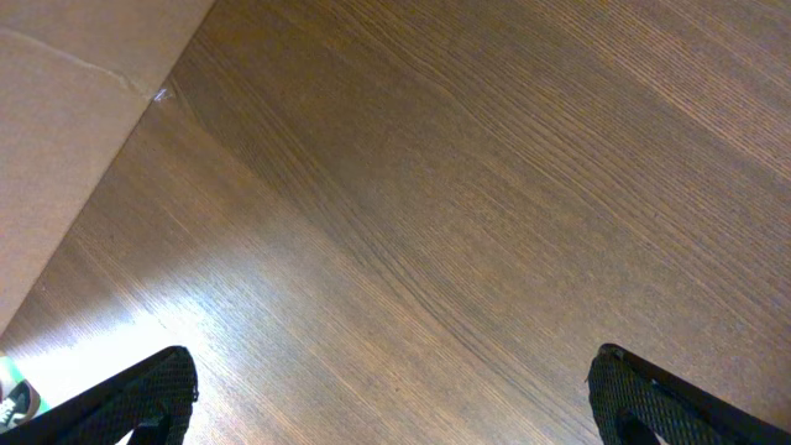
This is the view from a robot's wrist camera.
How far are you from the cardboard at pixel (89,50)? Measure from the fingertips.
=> About 43.0 centimetres.
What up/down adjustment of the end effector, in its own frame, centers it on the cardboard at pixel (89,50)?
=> Up: 5.5 centimetres.
